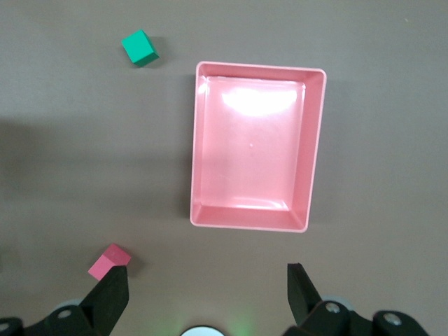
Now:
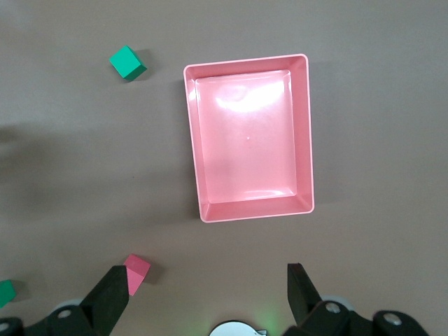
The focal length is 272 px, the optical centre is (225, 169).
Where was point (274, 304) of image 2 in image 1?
[249, 315]
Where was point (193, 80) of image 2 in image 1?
[205, 77]
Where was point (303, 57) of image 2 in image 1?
[321, 73]
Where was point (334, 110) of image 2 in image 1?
[343, 131]
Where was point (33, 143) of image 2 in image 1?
[29, 115]
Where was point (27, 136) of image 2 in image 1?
[23, 106]
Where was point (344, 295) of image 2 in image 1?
hidden
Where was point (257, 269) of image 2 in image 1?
[239, 279]
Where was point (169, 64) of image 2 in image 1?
[182, 56]
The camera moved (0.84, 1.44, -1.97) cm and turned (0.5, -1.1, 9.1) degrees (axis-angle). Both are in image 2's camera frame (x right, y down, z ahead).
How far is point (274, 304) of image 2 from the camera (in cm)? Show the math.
Match in image 1: (249, 315)
Lens distortion: small
Without the rotation = (249, 315) rotated by (-0.5, 1.1, -9.1) degrees = (278, 312)
Parallax in y = 312 - 304 = 8 px, too small to triangulate
Depth ≈ 72.0 cm
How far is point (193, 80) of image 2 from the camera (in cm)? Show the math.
Match in image 1: (205, 77)
Lens distortion: small
Without the rotation = (205, 77) rotated by (-0.5, 1.1, -9.1) degrees = (196, 84)
Parallax in y = 84 - 80 = 4 px, too small to triangulate
Depth ≈ 59.8 cm
